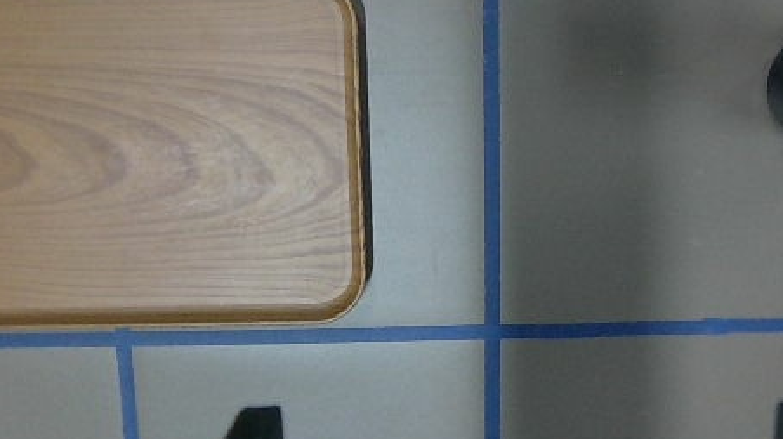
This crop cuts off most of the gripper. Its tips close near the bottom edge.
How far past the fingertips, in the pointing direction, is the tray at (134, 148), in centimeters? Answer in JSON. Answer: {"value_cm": 34.8}
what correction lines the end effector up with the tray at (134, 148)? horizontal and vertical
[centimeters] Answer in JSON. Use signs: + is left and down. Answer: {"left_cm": 21.8, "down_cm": -1.2}
